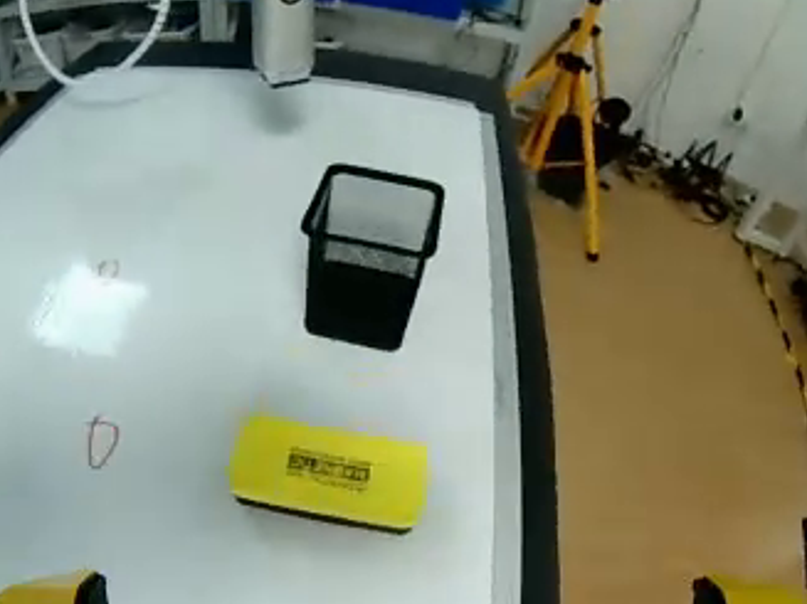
the eraser observed depth ... 279 mm
the holder max extent ... 119 mm
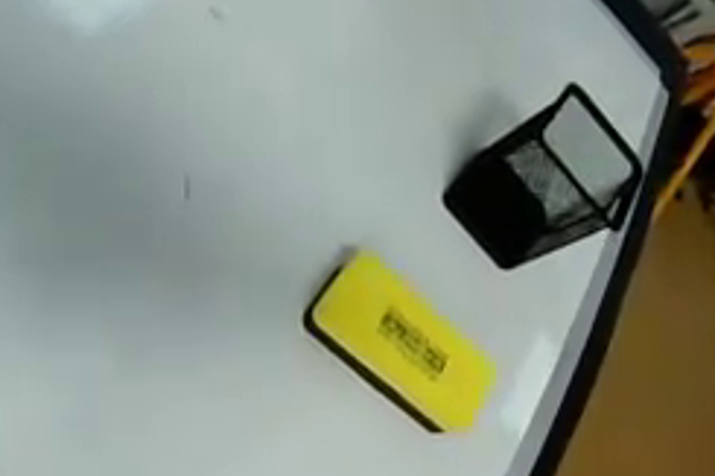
the eraser observed depth ... 336 mm
the eraser max extent ... 116 mm
